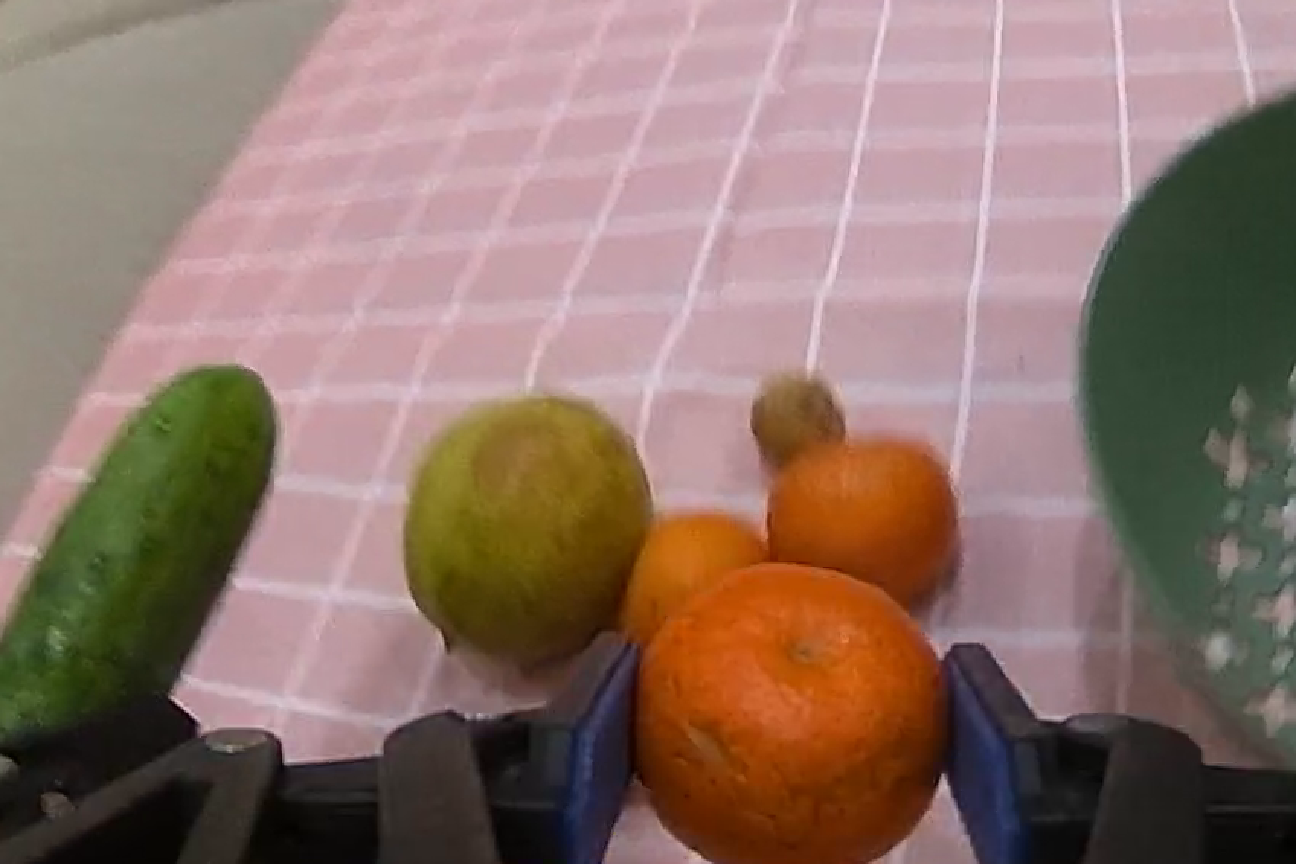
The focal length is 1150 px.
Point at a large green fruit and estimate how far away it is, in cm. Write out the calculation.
Pixel: (526, 517)
Edge pixels: (488, 654), (562, 397)
Apparent size = √((562 − 488)² + (654 − 397)²) = 267 px
True size ≈ 6.5 cm
Depth = focal length × true size ÷ apparent size = 1150 × 6.5 ÷ 267 = 28.0 cm
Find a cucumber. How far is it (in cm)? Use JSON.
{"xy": [121, 593], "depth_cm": 17.9}
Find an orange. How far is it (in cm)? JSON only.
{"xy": [790, 709], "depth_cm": 12.3}
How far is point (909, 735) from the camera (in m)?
0.126
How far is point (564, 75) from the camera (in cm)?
48.7
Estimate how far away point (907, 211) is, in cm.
37.4
